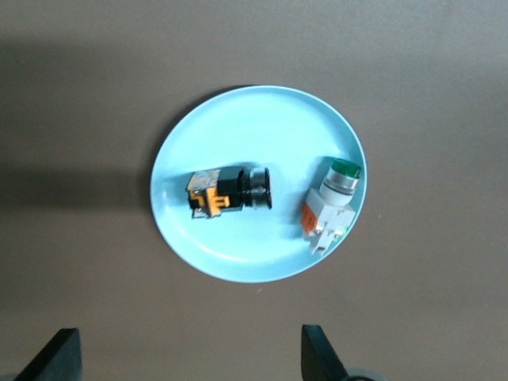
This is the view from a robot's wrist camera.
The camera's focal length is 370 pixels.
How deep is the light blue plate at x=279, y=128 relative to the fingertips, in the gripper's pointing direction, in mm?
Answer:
Approximately 156 millimeters
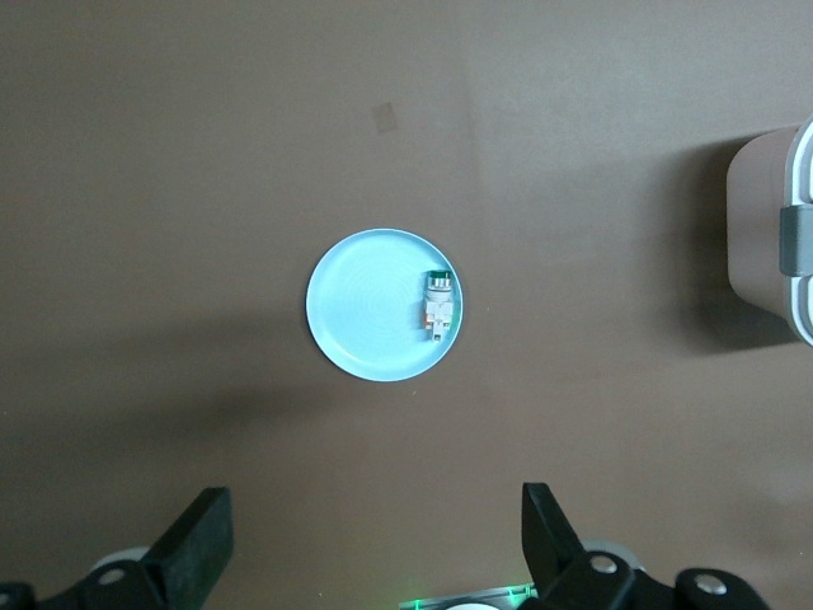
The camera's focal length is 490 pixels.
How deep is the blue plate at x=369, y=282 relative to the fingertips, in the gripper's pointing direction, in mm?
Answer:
Approximately 434 millimeters
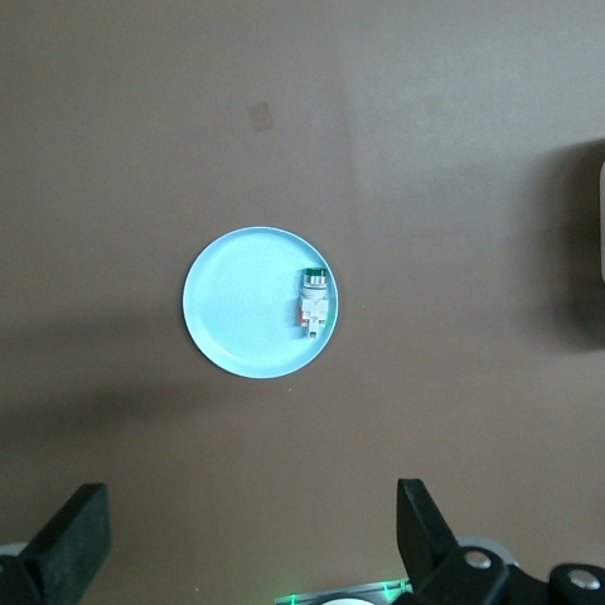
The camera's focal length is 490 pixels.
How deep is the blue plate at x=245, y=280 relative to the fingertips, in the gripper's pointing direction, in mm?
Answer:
Approximately 434 millimeters
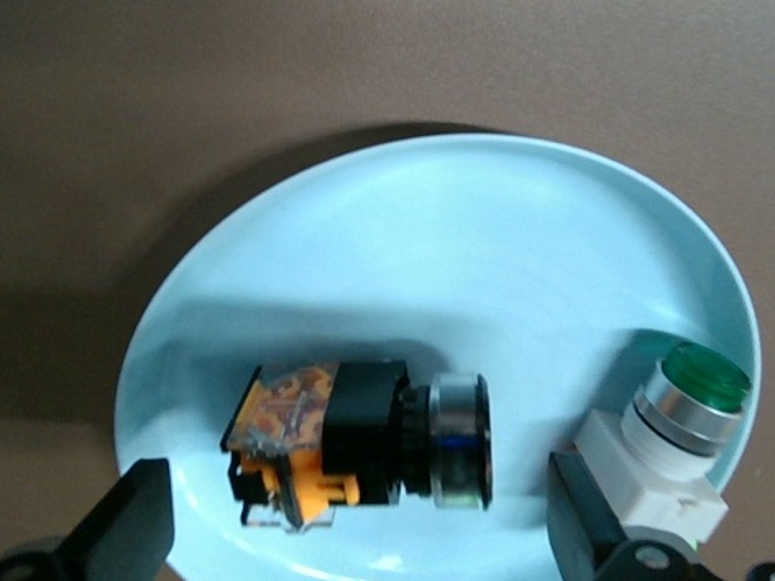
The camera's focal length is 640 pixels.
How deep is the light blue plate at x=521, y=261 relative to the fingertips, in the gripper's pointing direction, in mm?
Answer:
Approximately 20 millimeters
